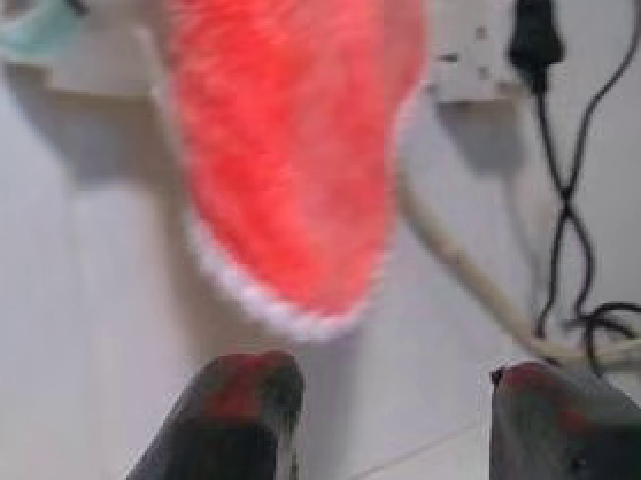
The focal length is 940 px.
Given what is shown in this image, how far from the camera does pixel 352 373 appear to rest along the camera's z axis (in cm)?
51.7

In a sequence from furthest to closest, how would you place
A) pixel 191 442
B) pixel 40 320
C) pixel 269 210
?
pixel 40 320
pixel 269 210
pixel 191 442

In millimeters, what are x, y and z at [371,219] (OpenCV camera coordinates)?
(19, -7, 349)

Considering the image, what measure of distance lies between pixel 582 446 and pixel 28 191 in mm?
357

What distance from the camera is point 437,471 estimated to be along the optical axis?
0.56 meters

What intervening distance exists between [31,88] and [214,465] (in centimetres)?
35.4

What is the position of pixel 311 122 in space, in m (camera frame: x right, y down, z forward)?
(-0.003, -0.041, 0.333)

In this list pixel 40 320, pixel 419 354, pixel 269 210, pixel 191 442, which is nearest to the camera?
pixel 191 442

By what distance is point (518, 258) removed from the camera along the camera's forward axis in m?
0.60

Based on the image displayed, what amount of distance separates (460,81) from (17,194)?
25.9 centimetres

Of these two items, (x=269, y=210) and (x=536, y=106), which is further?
(x=536, y=106)

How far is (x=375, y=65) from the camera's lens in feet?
1.18

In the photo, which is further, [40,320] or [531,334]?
[531,334]

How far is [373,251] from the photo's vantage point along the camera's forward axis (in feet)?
1.14

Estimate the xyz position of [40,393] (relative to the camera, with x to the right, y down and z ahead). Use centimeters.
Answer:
(-12.1, 6.7, 40.1)

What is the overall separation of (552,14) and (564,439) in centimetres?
49.9

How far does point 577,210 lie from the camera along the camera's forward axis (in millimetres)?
641

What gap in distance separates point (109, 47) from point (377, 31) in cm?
10.9

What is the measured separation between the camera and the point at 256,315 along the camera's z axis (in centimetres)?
31.1

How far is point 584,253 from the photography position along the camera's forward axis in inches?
25.32

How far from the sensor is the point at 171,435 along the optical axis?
0.08 m

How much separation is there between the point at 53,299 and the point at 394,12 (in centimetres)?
18.8
